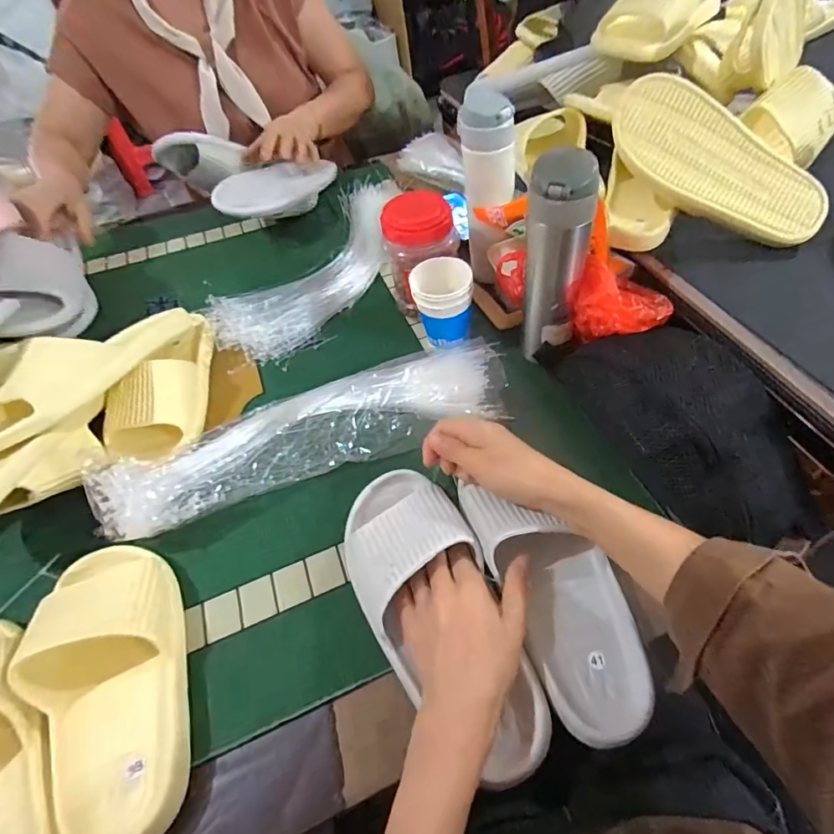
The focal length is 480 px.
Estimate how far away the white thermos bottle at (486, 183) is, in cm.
62.0
